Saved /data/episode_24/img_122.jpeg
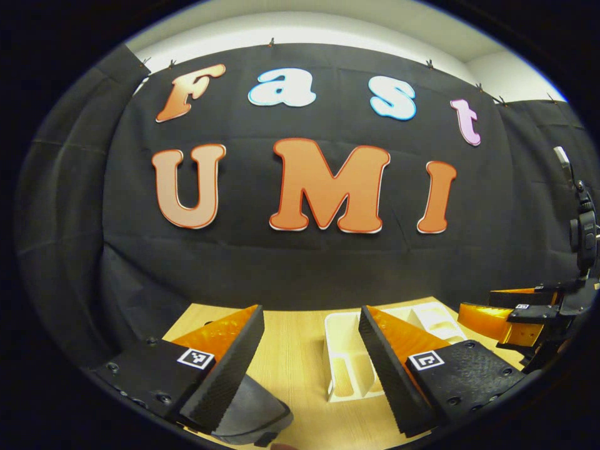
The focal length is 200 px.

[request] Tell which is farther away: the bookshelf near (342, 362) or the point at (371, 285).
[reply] The point at (371, 285).
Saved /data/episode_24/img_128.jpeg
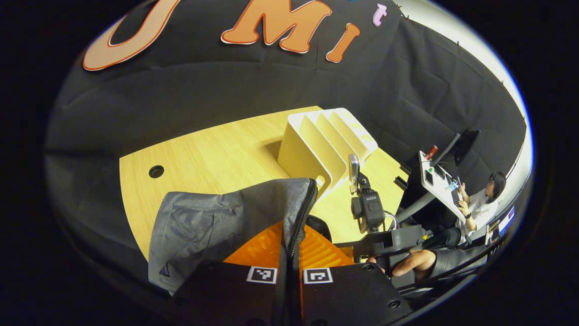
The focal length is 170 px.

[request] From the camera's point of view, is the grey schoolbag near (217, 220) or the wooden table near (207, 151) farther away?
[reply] The wooden table.
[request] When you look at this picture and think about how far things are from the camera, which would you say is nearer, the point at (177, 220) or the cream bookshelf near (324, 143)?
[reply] The point at (177, 220).
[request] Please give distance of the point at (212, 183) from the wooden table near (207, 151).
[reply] 0.155 m.
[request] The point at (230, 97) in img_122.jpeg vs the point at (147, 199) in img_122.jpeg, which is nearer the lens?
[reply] The point at (230, 97) in img_122.jpeg.
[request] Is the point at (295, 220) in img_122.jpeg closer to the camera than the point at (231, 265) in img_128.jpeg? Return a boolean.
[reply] False
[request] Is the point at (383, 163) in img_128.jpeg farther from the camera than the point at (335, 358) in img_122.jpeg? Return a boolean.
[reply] True
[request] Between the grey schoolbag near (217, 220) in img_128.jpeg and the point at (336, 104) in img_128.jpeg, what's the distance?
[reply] 1.063 m.
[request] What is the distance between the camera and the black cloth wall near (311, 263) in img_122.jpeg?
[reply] 0.670 m.
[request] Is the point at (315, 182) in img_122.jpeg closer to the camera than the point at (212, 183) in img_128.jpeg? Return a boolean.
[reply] False
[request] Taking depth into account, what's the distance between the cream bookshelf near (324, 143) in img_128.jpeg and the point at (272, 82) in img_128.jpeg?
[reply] 0.362 m.
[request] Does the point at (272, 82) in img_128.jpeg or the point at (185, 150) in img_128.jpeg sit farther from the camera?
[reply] The point at (272, 82) in img_128.jpeg.
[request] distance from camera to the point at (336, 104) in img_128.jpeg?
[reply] 1.042 m.
